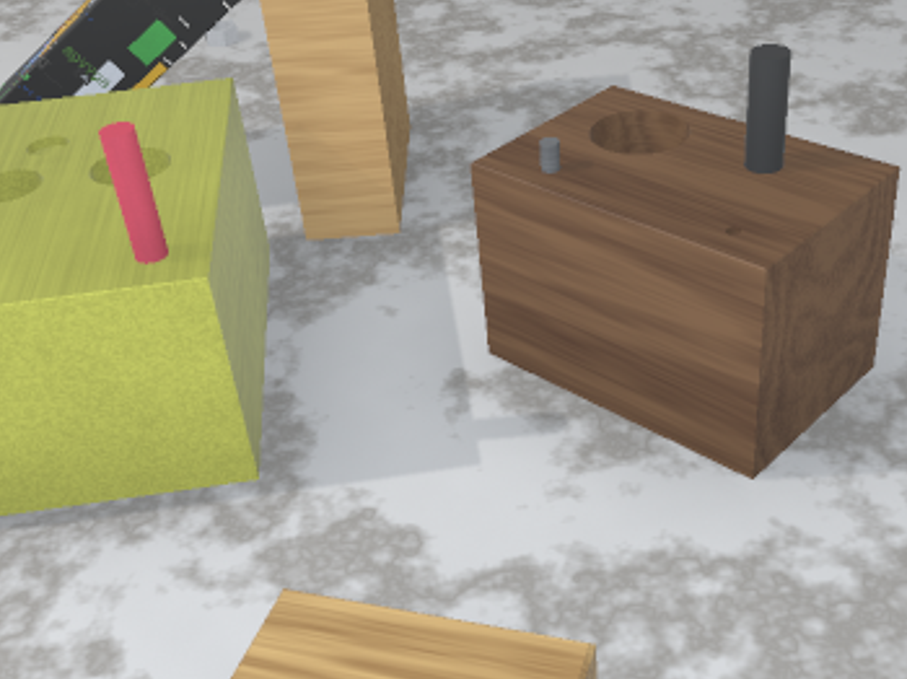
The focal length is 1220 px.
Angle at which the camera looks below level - 34°
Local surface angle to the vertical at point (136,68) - 0°
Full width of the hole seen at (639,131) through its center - 3.0 centimeters
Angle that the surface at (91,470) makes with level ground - 90°
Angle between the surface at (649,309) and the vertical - 0°
